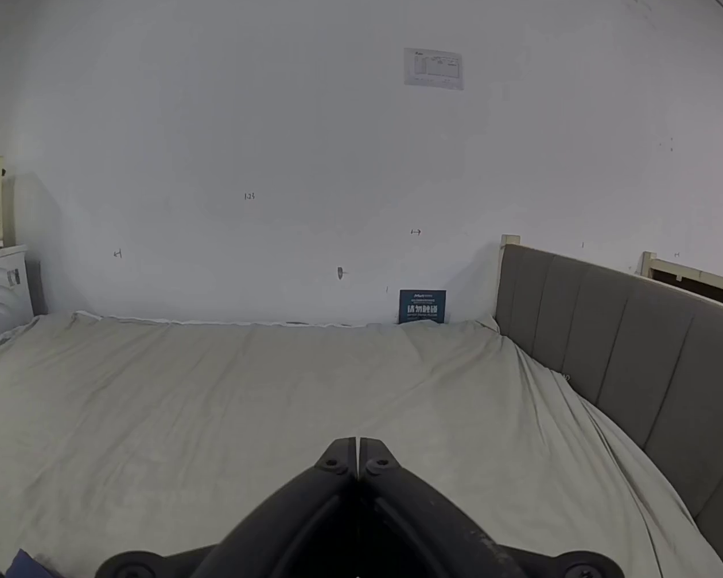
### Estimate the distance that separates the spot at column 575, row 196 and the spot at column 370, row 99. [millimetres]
915 millimetres.

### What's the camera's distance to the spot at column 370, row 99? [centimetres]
106 centimetres.

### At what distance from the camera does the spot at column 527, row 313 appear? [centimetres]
88 centimetres.

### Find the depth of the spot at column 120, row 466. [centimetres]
39 centimetres.

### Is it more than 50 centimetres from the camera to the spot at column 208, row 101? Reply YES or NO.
YES.

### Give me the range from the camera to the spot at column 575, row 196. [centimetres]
114 centimetres.

